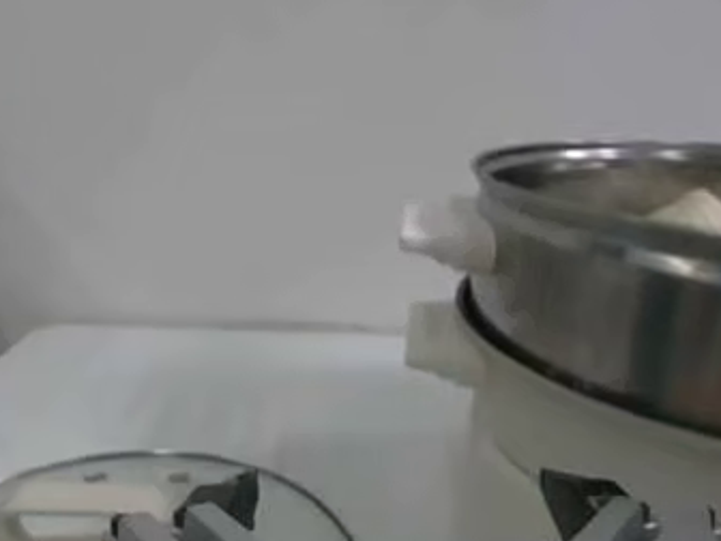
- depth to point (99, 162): 695 mm
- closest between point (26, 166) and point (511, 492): point (511, 492)
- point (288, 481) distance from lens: 460 mm
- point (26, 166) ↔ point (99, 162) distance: 73 mm
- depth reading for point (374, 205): 699 mm
